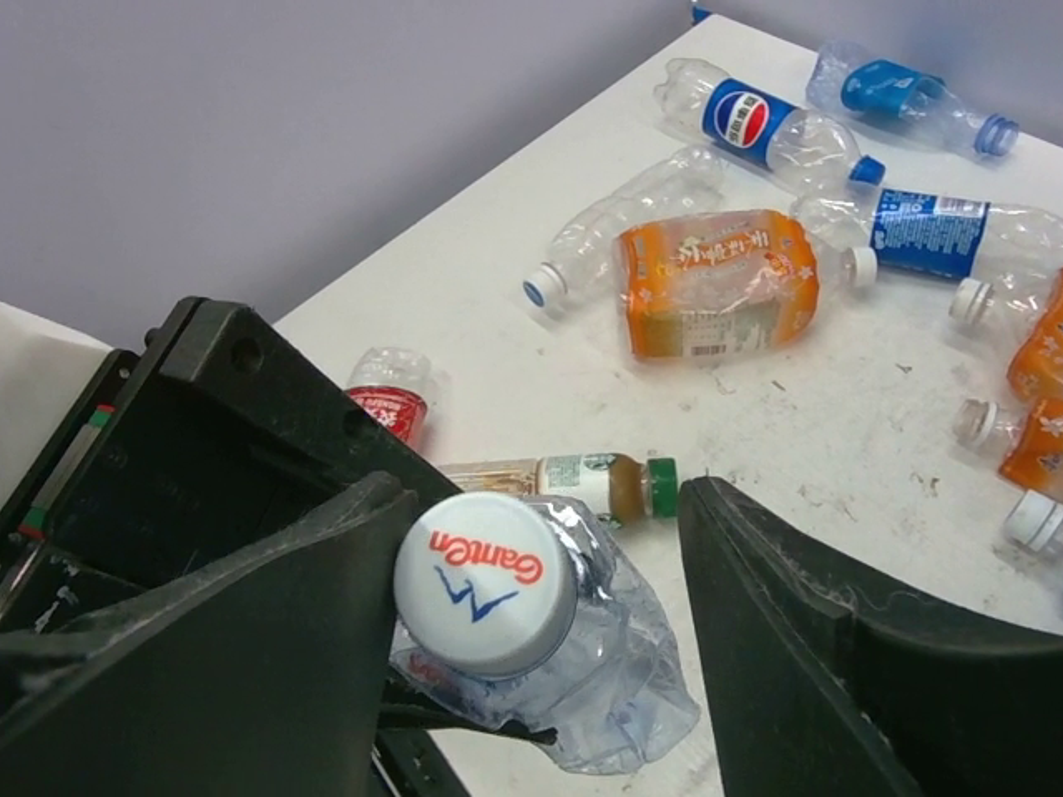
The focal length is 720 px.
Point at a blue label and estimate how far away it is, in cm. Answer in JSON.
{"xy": [746, 115], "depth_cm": 64.8}
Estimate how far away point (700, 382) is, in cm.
56.0
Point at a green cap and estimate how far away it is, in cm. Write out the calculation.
Pixel: (658, 465)
Edges: (660, 459), (667, 517)
Apparent span = √((667 - 660)² + (517 - 459)²) = 58 px
Physical span ≈ 3.8 cm
Depth = focal length · physical span / apparent span = 720 · 3.8 / 58 = 47.2 cm
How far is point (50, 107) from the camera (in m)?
0.511
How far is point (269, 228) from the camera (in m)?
0.677
